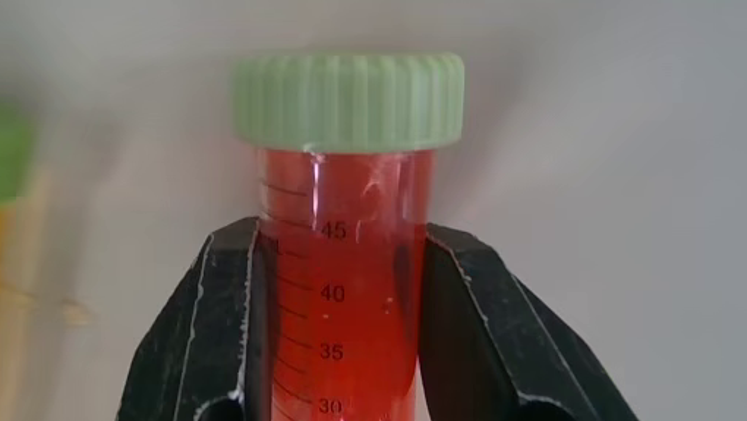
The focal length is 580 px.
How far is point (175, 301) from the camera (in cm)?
7.1
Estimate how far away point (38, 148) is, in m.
0.12
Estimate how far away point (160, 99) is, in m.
0.11
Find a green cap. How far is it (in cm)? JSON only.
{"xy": [328, 103], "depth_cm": 7.7}
